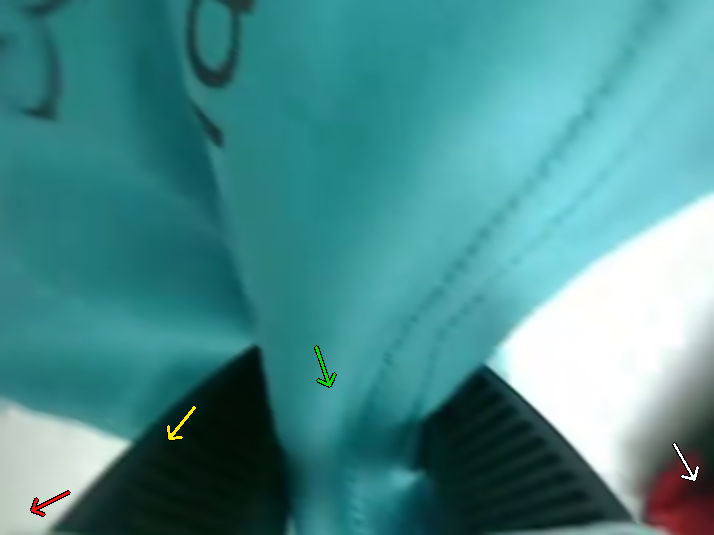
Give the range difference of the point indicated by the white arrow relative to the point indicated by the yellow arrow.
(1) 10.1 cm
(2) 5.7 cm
1
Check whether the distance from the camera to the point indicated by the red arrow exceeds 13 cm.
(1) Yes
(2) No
1
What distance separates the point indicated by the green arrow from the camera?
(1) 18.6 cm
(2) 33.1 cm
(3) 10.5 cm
3
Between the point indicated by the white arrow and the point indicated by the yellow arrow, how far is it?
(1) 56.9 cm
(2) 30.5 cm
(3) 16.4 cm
3
